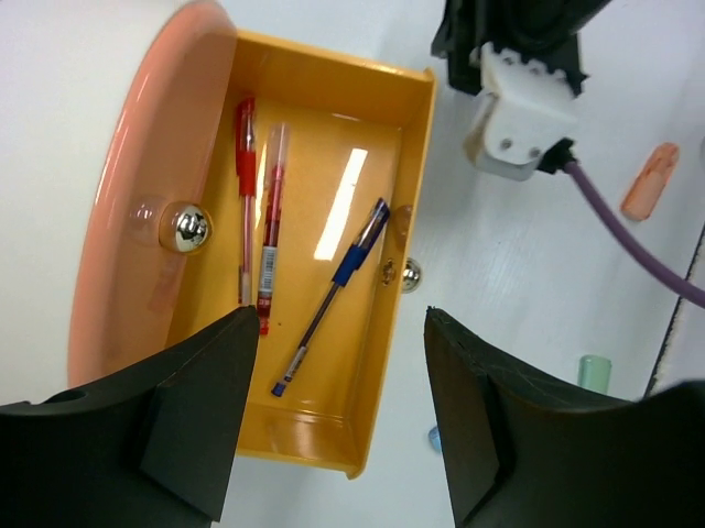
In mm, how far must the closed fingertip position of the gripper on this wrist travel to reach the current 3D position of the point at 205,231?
73

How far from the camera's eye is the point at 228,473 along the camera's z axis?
0.396 feet

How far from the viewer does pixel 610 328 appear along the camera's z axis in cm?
42.8

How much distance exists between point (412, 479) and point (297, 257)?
9.89 inches

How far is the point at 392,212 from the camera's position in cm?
28.8

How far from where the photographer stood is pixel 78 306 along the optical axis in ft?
0.445

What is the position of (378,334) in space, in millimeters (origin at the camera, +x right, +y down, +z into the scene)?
(13, 43, 261)

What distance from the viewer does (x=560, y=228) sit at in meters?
0.423

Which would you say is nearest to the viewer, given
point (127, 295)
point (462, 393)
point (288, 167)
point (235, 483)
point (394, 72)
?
point (462, 393)

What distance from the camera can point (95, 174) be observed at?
0.440ft

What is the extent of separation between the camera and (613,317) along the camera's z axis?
0.429 metres

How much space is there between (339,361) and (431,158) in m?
0.218

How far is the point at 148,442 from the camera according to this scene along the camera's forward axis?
7.4 centimetres

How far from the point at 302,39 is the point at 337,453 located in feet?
1.158

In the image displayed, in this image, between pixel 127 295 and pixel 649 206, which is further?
pixel 649 206

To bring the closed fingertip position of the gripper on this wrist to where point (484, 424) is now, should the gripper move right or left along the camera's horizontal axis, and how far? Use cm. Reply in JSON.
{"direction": "right", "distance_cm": 3.1}

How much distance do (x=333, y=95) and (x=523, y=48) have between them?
0.119m

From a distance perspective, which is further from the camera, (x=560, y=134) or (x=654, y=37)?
(x=654, y=37)

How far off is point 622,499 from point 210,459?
91 millimetres

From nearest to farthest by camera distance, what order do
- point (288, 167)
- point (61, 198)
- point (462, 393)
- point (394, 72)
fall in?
1. point (462, 393)
2. point (61, 198)
3. point (394, 72)
4. point (288, 167)

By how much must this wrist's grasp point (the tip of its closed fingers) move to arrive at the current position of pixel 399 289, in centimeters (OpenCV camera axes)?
(3.0, -0.5, 8.4)

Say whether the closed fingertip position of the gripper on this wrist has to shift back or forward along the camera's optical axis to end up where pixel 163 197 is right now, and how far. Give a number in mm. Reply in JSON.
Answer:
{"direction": "forward", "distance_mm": 21}

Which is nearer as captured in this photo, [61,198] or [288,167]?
[61,198]

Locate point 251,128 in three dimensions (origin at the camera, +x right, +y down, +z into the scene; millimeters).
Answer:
(-69, -90, 285)

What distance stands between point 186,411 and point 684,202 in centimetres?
51.9

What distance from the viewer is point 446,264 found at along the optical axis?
1.342ft

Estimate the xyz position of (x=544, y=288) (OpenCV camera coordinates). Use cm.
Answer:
(18.4, 2.4, 42.0)
